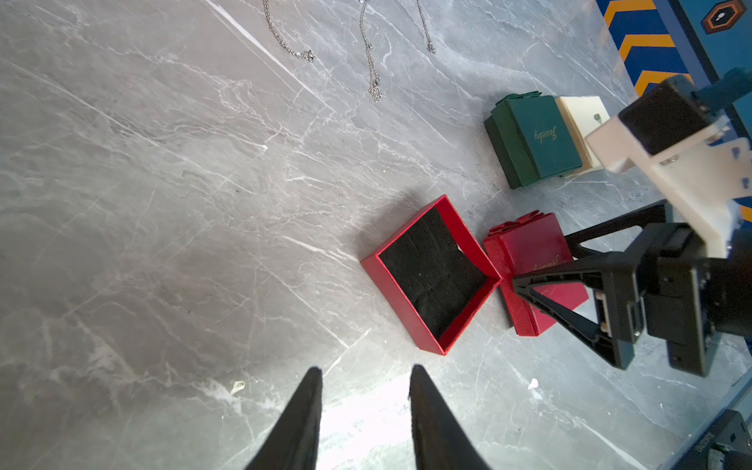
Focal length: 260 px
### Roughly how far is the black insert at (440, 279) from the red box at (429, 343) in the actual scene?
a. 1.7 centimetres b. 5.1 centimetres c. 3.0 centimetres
b

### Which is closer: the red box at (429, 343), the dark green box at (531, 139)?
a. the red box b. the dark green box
a

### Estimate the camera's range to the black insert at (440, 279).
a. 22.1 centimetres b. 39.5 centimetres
a

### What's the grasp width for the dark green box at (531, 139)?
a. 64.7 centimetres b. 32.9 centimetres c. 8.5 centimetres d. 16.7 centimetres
c

